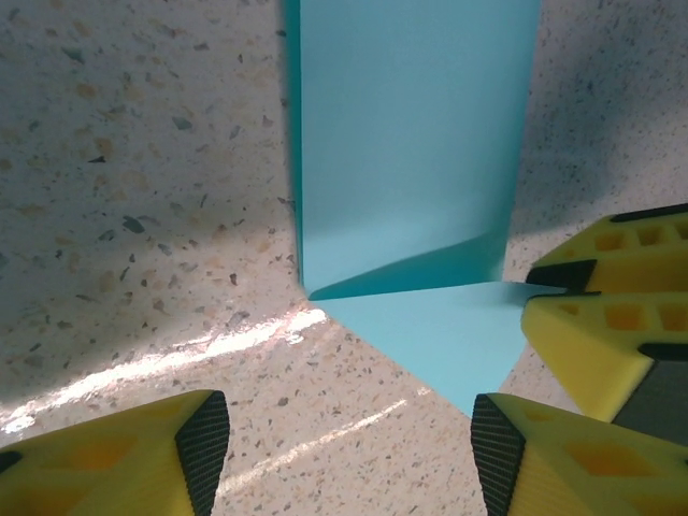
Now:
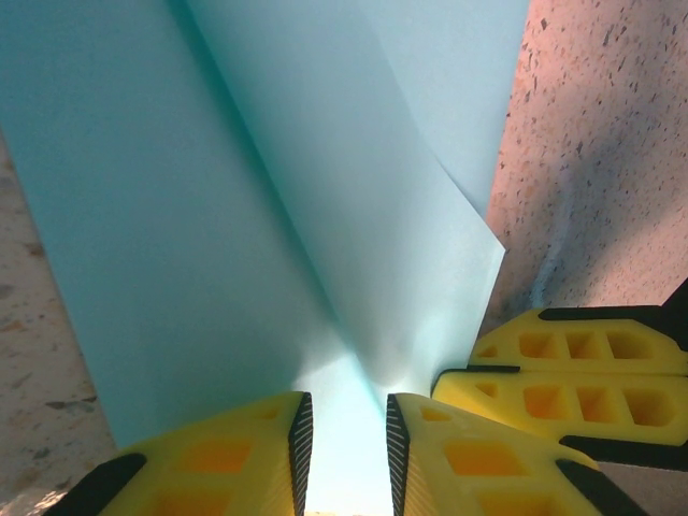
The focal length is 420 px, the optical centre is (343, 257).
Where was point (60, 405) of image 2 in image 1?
[283, 202]
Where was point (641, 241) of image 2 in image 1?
[663, 182]
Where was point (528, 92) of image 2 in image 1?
[544, 40]
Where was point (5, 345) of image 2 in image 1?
[266, 155]
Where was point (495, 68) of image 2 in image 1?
[518, 20]
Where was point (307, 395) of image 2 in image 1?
on the gripper
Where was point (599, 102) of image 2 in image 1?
[601, 51]
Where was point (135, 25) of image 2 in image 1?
out of view
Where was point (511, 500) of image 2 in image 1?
on the gripper
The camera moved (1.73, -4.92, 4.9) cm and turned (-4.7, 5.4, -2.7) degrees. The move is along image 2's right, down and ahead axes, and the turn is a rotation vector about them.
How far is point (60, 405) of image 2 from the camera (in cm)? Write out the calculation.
Same point in image 1: (283, 202)
Lens distortion: small
With the camera's turn undone = (283, 202) rotated by (4.7, -5.4, 2.7) degrees = (244, 161)
Disparity in y = 161 - 405 = -244 px
Pixels from centre = 161 - 257 = -96 px
Depth = (focal length * move down - pixels from centre * move ahead) / disparity = (420 * (-4.92) - (-96) * 4.9) / (-244) = (-2066.4 - (-470.4)) / (-244) = -1596 / (-244) = 6.5 cm
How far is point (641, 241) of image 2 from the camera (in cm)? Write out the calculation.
Same point in image 1: (663, 182)
Lens distortion: small
With the camera's turn undone = (663, 182) rotated by (4.7, -5.4, 2.7) degrees = (613, 166)
Disparity in y = 166 - 241 = -75 px
Pixels from centre = 166 - 257 = -91 px
Depth = (focal length * move down - pixels from centre * move ahead) / disparity = (420 * (-4.92) - (-91) * 4.9) / (-75) = (-2066.4 - (-445.9)) / (-75) = -1620.5 / (-75) = 21.6 cm
